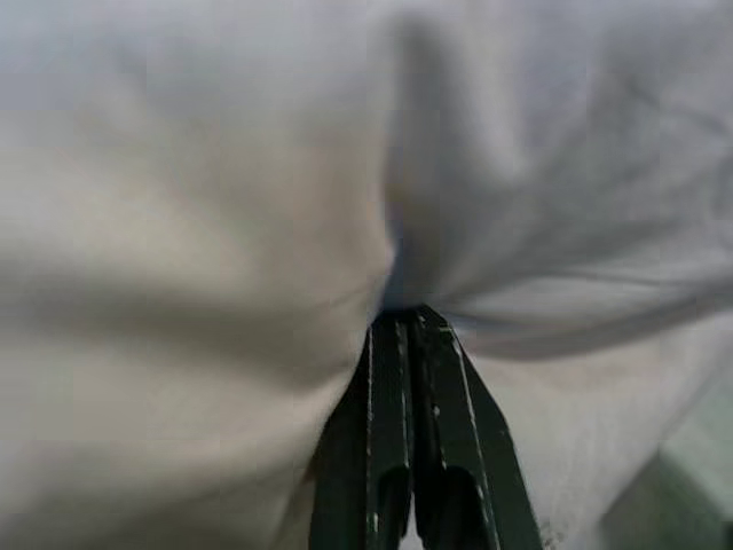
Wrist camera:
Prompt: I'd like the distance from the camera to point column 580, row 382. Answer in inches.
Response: Approx. 4.8 inches

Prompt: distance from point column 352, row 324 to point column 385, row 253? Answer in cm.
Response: Approx. 1.3 centimetres

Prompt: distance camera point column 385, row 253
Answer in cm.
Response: Approx. 7.4 centimetres

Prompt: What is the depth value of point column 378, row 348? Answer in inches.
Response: Approx. 2.9 inches

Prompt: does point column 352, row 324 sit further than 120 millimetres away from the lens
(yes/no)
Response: No

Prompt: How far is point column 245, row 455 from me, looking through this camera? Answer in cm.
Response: Approx. 6.7 centimetres

